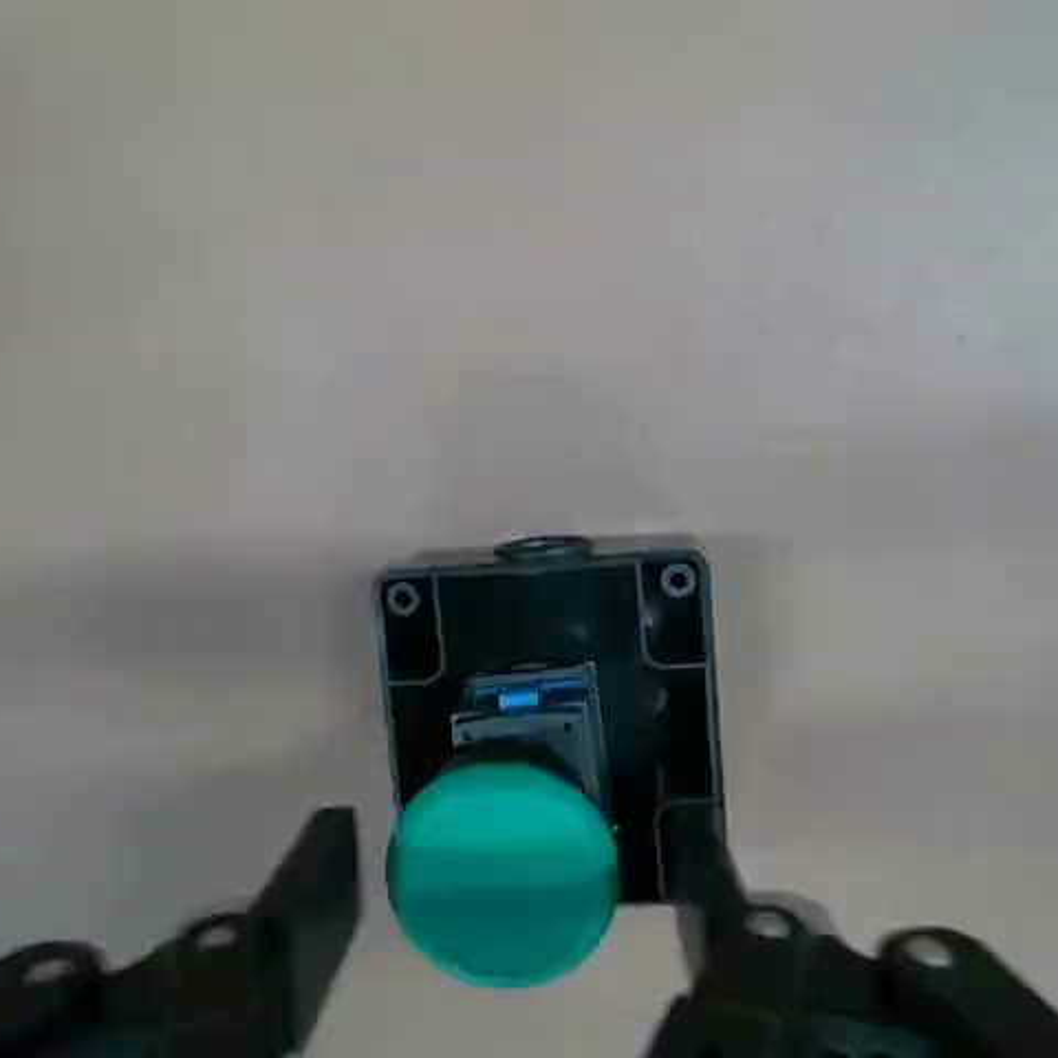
the green button aperture needed: 3.6 cm
the green button camera range: 13.3 cm
